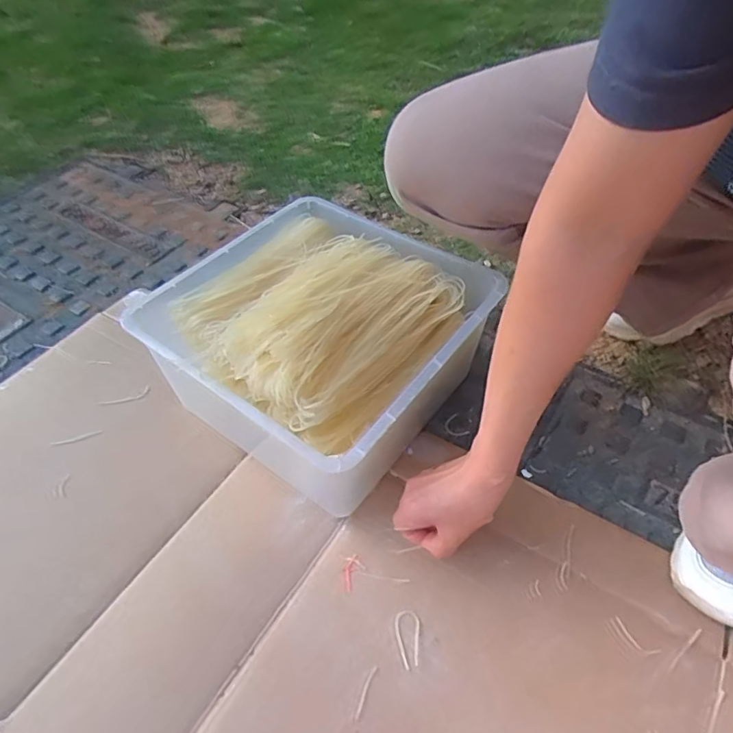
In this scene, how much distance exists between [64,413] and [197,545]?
9.94 inches

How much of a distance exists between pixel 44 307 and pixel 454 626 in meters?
0.69

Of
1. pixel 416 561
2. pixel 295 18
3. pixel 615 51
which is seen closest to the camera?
pixel 615 51

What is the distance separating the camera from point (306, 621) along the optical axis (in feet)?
1.57

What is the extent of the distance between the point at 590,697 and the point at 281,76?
1350 mm

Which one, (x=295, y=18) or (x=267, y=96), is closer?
(x=267, y=96)

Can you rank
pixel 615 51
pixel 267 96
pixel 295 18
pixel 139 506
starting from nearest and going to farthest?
pixel 615 51, pixel 139 506, pixel 267 96, pixel 295 18

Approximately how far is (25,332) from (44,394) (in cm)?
13.5

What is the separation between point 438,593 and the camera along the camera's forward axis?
488 mm

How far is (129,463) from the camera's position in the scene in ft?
1.94

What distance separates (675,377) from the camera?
2.143 ft

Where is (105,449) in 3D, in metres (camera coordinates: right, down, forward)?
(-0.294, 0.093, 0.599)

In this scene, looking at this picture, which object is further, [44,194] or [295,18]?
[295,18]

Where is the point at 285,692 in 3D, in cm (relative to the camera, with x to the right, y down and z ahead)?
(-6.7, 27.1, 44.3)

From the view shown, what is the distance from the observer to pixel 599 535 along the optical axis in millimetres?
527

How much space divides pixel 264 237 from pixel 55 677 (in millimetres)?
474

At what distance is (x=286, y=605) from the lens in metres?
0.49

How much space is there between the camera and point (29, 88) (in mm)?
1172

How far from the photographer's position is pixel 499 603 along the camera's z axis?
1.582 ft

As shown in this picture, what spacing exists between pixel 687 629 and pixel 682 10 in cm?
47.7

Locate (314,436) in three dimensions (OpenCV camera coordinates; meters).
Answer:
(-0.047, 0.064, 0.487)

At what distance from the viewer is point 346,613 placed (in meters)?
0.48

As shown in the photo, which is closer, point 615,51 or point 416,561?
point 615,51
